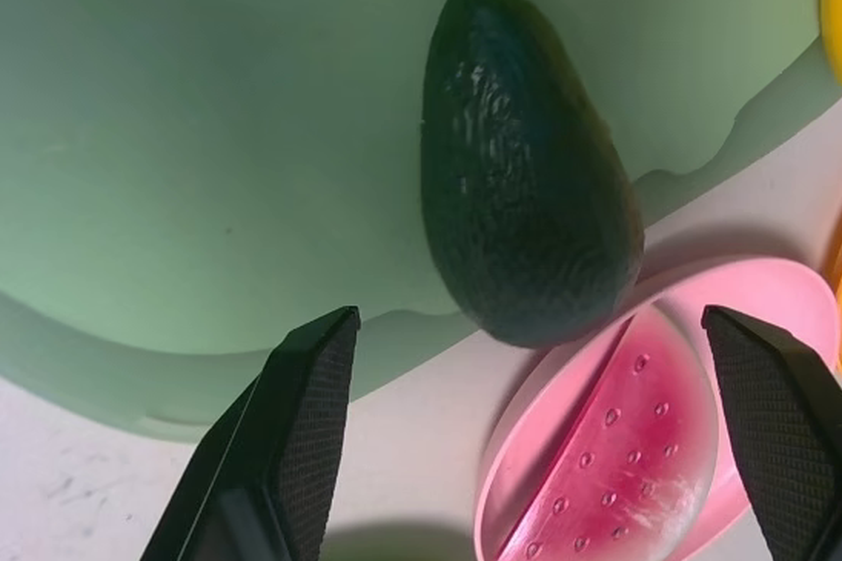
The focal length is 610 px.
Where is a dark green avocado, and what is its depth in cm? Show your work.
Pixel: (529, 208)
Edges: (439, 20), (583, 333)
Apparent size = √((583 − 439)² + (333 − 20)²) = 345 px
True size ≈ 8.3 cm
Distance from the camera = focal length × true size / apparent size = 610 × 8.3 / 345 = 14.7 cm
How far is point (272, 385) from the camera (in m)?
0.098
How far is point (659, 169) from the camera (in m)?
0.217
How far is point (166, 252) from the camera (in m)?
0.165
